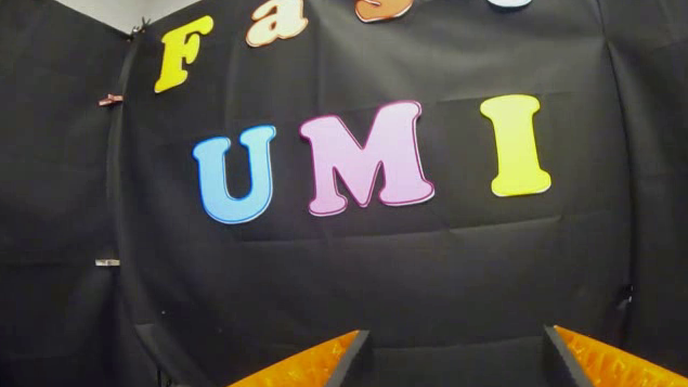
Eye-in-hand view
The 3D distance between the spot at column 594, row 223 and the spot at column 387, row 77 comes to 29.9 inches.
Of the two, the spot at column 420, row 361 and the spot at column 250, row 223, the one nearest the camera is the spot at column 420, row 361.
The distance between the camera and the spot at column 282, row 48 comes out to 43.3 inches.
From the spot at column 521, row 82 to the spot at column 250, row 223 it is 35.8 inches.
Checking the spot at column 204, row 21 against the spot at column 387, row 77, the one with less depth is the spot at column 387, row 77.
Measured from the camera, the spot at column 521, row 82 is 33.7 inches away.
The spot at column 594, row 223 is at a depth of 30.5 inches.
